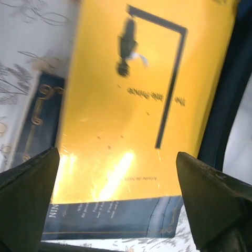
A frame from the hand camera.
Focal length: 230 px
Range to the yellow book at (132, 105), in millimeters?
Somewhere near 188 mm.
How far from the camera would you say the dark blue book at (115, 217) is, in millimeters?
I'd estimate 241 mm.
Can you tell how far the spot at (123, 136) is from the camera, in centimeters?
Approximately 19.2 cm.
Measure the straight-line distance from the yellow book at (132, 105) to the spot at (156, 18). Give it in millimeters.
Straight line: 72 mm.
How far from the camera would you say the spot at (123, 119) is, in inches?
The spot at (123, 119) sits about 7.4 in away.
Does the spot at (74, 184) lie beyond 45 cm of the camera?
no
